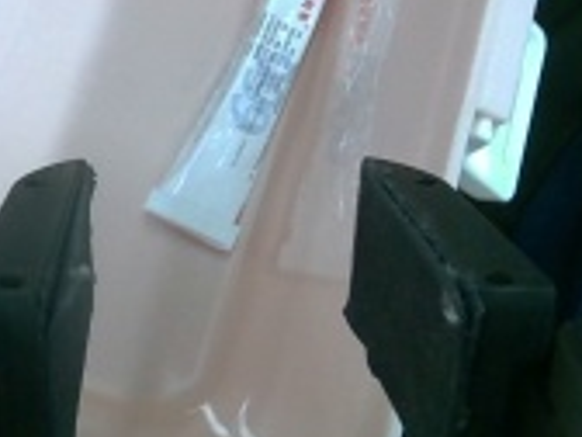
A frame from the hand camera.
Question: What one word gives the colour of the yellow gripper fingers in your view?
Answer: Black

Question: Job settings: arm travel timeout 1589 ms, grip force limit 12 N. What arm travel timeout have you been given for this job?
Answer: The arm travel timeout is 1589 ms.

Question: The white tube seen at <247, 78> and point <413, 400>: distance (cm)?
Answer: ~19.3cm

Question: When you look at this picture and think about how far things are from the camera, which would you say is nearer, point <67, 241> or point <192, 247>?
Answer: point <67, 241>

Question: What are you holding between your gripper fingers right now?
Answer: Nothing is held, as the gripper fingers are open and apart.

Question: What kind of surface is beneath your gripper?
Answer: It is a smooth, pale pink plastic surface that looks like a container.

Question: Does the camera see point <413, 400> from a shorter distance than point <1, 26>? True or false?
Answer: true

